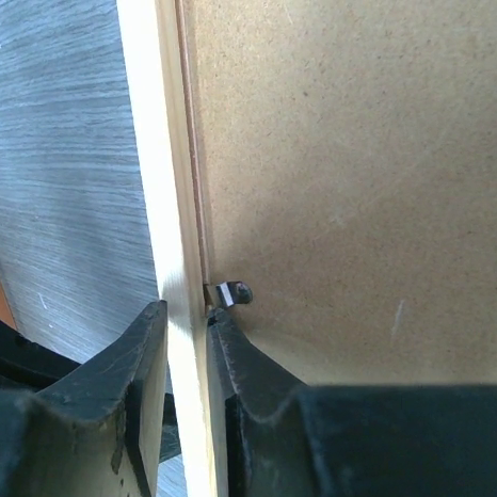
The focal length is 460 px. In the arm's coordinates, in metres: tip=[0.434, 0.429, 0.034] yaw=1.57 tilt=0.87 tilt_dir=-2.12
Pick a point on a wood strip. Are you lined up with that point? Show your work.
Wood strip: pixel (167, 213)
Where the gripper would land if it went straight down: (191, 314)
Gap right in the image ≈ -0.009 m
Gap up in the image ≈ 0.033 m
Image right, in the arm's axes = (cos(yaw), sin(yaw)) = (cos(1.57), sin(1.57)) = (0.001, 1.000)
Image up, in the arm's axes = (-sin(yaw), cos(yaw)) = (-1.000, 0.001)
Move = gap right * image right + gap up * image up = -0.009 * (0.001, 1.000) + 0.033 * (-1.000, 0.001) = (-0.033, -0.009) m
Goal = tip + move = (0.434, 0.429) + (-0.033, -0.009) = (0.401, 0.420) m
Distance to move = sqrt((-0.033)^2 + (-0.009)^2) = 0.034 m
Lined up (within 0.02 m)? 0.034 >= 0.02, so no
